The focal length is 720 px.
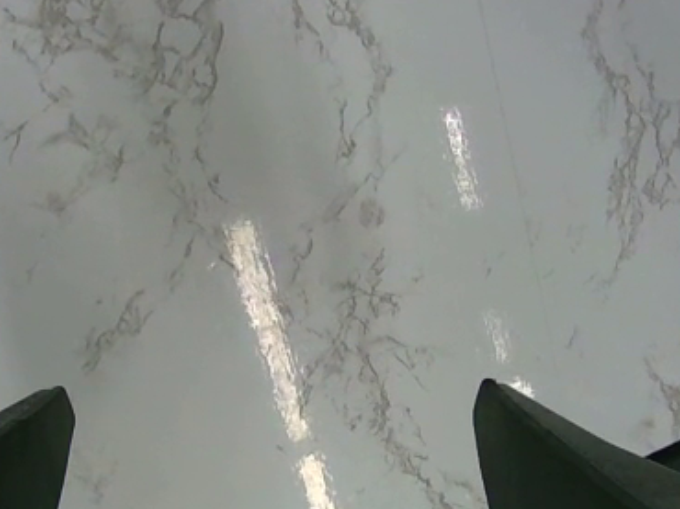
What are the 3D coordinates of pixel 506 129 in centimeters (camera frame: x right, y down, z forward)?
(7.8, -5.8, 35.4)

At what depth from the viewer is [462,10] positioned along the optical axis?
0.34 m

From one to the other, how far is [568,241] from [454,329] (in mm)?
77

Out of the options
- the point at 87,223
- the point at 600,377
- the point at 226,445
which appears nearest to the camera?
the point at 87,223

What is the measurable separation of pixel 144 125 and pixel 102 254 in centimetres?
5.4

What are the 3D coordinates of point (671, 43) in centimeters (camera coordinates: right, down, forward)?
(16.9, -10.7, 39.3)

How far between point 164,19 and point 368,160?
0.10m

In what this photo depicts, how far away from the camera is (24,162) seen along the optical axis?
0.879ft

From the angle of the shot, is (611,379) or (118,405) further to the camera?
(611,379)

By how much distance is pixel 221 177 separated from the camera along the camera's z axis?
299mm

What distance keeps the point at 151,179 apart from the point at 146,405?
0.302 feet

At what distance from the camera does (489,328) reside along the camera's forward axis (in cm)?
35.3

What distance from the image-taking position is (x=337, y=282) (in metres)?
0.32

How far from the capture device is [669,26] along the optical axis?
1.286 ft

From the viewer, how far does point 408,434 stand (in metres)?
0.34

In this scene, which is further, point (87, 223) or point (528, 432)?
point (87, 223)

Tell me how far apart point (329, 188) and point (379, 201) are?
0.03 metres

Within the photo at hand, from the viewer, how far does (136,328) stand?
286 mm

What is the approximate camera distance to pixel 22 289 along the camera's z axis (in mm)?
268

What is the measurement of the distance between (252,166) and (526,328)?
0.519ft

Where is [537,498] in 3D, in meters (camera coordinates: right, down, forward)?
(0.031, 0.038, 0.113)

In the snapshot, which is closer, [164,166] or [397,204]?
[164,166]

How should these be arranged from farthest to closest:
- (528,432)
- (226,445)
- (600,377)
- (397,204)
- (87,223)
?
(600,377) → (397,204) → (226,445) → (87,223) → (528,432)
